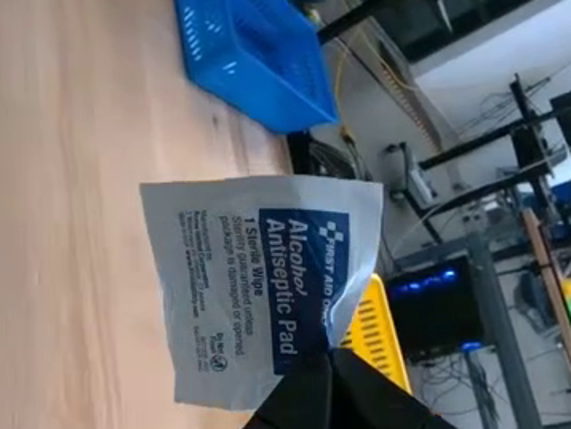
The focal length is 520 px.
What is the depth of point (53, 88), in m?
0.275
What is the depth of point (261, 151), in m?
0.454
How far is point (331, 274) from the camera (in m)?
0.107
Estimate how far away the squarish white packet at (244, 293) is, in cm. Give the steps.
Physical span ≈ 4.5 cm
Endpoints: (163, 299), (363, 286)
Span in pixels = √((363 - 163)² + (299 - 286)²) = 200 px
Distance from the camera = focal length × physical span / span in pixels = 520 × 4.5 / 200 = 11.7 cm
